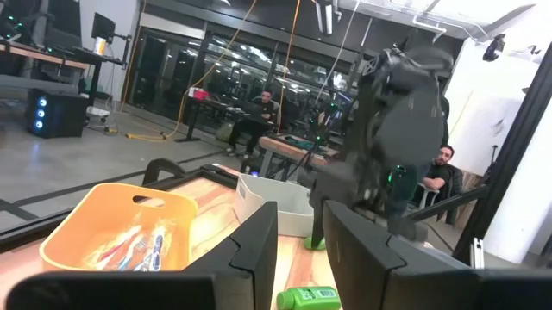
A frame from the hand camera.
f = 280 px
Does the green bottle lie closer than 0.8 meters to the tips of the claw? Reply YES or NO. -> YES.
